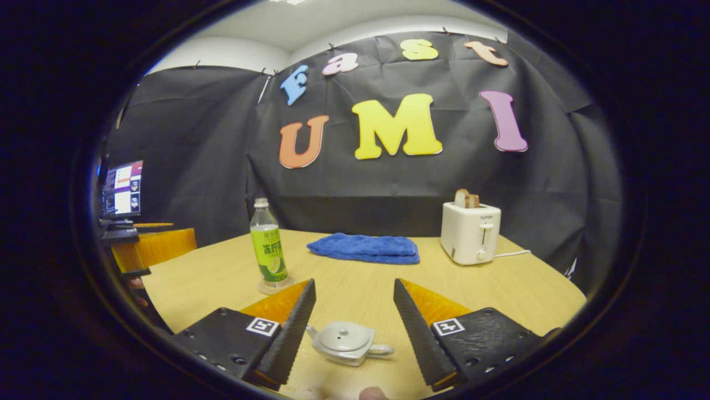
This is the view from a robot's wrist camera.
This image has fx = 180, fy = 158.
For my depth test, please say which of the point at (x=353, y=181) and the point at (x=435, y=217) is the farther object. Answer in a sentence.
For the point at (x=353, y=181) versus the point at (x=435, y=217), the deeper object is the point at (x=353, y=181).
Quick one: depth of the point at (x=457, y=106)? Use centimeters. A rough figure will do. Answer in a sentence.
From the lens, the point at (x=457, y=106) is about 51 cm away.
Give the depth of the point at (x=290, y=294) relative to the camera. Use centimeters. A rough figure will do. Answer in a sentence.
From the lens, the point at (x=290, y=294) is about 11 cm away.
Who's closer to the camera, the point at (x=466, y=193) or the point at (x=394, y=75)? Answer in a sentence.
From the camera's viewpoint, the closer of the point at (x=466, y=193) and the point at (x=394, y=75) is the point at (x=466, y=193).
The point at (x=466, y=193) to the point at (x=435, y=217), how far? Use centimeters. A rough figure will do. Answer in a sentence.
The point at (x=435, y=217) lies at a distance from the point at (x=466, y=193) of about 20 cm.
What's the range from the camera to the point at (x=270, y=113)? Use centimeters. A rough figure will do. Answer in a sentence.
From the viewpoint of this photo, the point at (x=270, y=113) is 92 cm away.
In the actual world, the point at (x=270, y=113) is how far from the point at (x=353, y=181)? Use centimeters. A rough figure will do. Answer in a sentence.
The real-world distance between the point at (x=270, y=113) and the point at (x=353, y=181) is approximately 83 cm.
